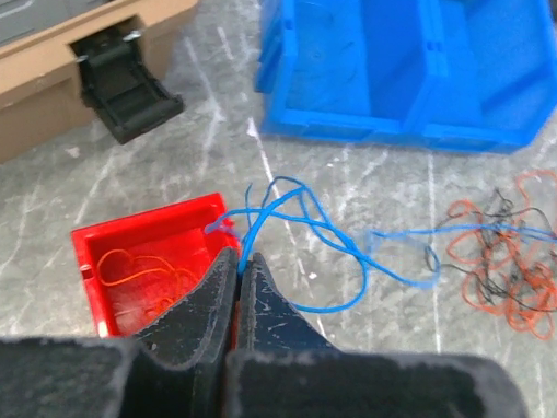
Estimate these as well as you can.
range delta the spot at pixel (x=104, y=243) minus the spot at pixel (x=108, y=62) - 2.0 in.
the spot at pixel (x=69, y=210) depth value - 16.7 in.
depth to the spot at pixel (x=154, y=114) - 12.3 in.
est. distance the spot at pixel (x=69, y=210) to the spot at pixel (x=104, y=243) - 3.3 in.
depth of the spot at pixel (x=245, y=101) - 19.8 in.
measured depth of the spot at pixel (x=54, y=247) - 16.2 in.
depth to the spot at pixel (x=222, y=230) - 15.0 in.
